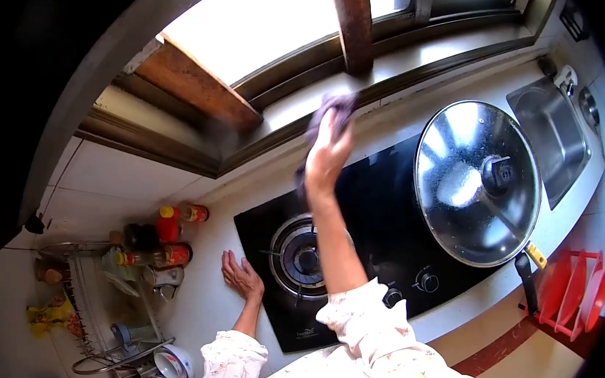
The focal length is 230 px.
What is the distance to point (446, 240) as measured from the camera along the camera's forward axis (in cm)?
33.4

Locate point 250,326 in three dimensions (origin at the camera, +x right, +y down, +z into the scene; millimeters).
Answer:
(-109, 306, 431)

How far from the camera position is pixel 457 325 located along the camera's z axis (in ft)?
1.362

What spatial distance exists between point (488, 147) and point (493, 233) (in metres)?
0.150

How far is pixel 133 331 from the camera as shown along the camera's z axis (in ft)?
1.559

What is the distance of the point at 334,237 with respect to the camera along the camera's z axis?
0.324 m

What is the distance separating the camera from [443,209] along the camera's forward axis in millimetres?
339

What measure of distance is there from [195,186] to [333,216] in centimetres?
40.2

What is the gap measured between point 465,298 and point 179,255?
785 millimetres

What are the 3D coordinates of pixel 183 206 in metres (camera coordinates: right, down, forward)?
(-0.321, 0.048, 0.558)

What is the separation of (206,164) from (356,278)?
35.2cm

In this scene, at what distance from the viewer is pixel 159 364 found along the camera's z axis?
1.721 feet

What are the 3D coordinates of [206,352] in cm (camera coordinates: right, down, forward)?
(-16.9, 30.4, 31.3)

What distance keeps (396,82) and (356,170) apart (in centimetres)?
33.8

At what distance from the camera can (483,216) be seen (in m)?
0.303

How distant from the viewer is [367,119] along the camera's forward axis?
1.666ft

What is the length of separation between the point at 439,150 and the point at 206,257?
0.698 meters

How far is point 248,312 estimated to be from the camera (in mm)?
465
